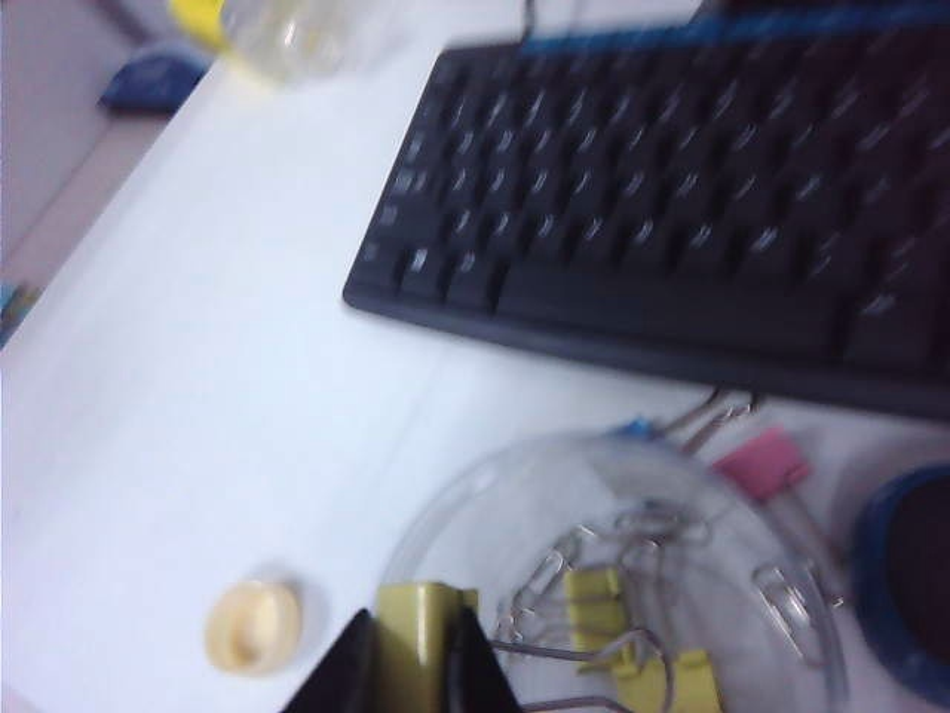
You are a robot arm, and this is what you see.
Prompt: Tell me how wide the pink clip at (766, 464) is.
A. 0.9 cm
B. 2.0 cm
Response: B

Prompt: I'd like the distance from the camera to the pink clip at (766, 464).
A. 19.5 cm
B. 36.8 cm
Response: A

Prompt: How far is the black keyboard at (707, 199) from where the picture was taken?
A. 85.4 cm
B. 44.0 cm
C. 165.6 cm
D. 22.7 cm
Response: D

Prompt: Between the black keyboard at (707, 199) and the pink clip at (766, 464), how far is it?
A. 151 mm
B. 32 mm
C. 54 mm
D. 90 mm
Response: D

